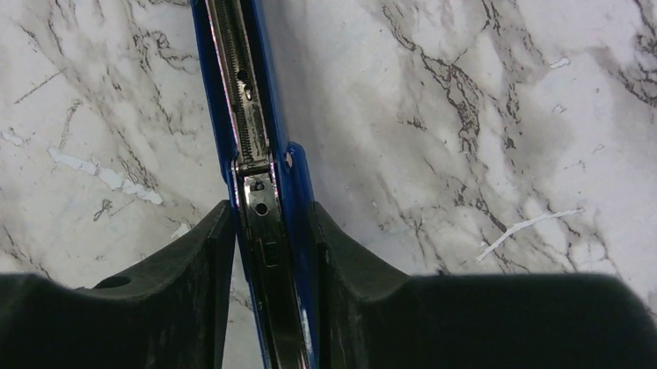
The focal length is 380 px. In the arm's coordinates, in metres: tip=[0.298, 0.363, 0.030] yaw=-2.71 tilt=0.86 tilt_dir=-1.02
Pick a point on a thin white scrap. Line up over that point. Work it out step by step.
Thin white scrap: at (117, 182)
Going straight down, the gripper lands at: (272, 208)
Offset right in the picture: about -0.075 m
Offset up in the picture: about 0.009 m
Picture right, in the arm's axes = (cos(yaw), sin(yaw)) = (cos(-2.71), sin(-2.71)) = (-0.908, -0.418)
Picture up, in the arm's axes = (-sin(yaw), cos(yaw)) = (0.418, -0.908)
Move = offset right * picture right + offset up * picture up = -0.075 * (-0.908, -0.418) + 0.009 * (0.418, -0.908) = (0.072, 0.023) m
Goal = tip + move = (0.298, 0.363) + (0.072, 0.023) = (0.370, 0.386) m
Length of the move = sqrt(0.072^2 + 0.023^2) = 0.076 m
Lined up to begin with (within 0.02 m)? 0.076 >= 0.02, so no
